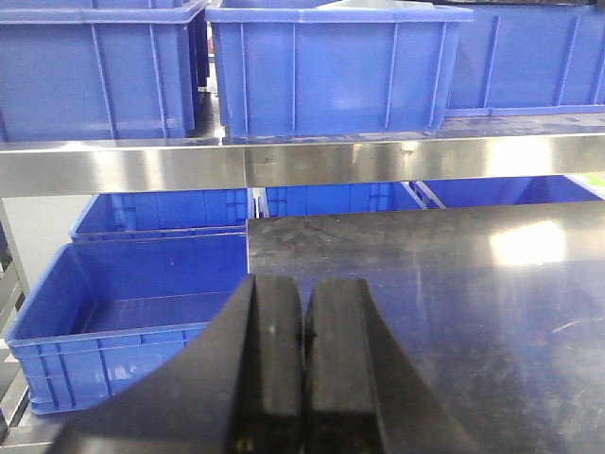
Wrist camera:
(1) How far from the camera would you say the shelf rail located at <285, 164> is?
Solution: ~59.9 centimeters.
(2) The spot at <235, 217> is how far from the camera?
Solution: ~147.2 centimeters.
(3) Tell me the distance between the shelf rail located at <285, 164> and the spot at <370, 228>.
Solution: ~13.8 centimeters.
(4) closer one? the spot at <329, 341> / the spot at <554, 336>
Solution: The spot at <329, 341>.
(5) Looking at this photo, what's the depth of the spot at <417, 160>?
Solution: ~61.4 centimeters.
